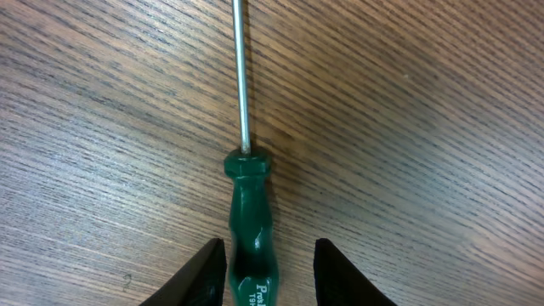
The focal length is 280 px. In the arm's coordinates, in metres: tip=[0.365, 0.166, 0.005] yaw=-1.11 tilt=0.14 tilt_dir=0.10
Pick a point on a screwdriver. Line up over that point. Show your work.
Screwdriver: at (253, 274)
Where the gripper would land: (269, 245)
Gap right in the image ≈ -0.006 m
Gap up in the image ≈ -0.009 m
Image right, in the arm's axes = (cos(yaw), sin(yaw)) = (cos(-1.11), sin(-1.11)) = (0.445, -0.896)
Image up, in the arm's axes = (-sin(yaw), cos(yaw)) = (0.896, 0.445)
Move = gap right * image right + gap up * image up = -0.006 * (0.445, -0.896) + (-0.009) * (0.896, 0.445) = (-0.011, 0.001) m
New position = tip + move = (0.365, 0.166) + (-0.011, 0.001) = (0.354, 0.167) m
Distance to move = sqrt((-0.011)^2 + 0.001^2) = 0.011 m
Already lined up (within 0.02 m)? 0.011 < 0.02, so yes
